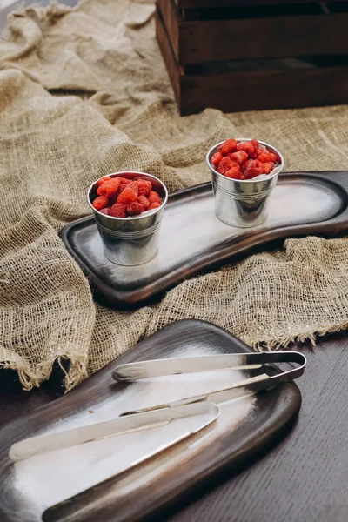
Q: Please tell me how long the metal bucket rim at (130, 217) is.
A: around 89 mm
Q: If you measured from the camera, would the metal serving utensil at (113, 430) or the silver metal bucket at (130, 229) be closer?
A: the metal serving utensil
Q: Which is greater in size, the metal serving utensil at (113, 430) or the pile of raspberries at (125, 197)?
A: the metal serving utensil
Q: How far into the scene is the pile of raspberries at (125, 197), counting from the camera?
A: around 910 mm
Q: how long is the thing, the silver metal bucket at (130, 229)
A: around 100 mm
